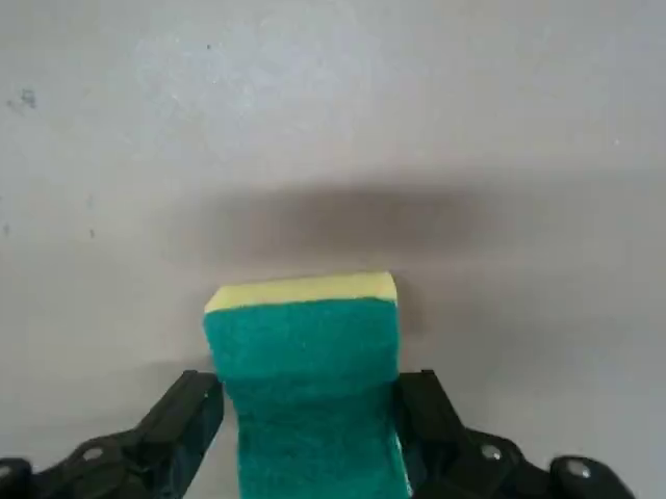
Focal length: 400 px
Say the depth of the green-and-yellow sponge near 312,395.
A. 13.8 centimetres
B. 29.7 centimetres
A. 13.8 centimetres
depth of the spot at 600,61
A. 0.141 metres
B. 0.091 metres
A. 0.141 metres
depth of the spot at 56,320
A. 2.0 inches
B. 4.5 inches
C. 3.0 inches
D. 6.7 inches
D. 6.7 inches
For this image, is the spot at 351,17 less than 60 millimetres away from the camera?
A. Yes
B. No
B. No
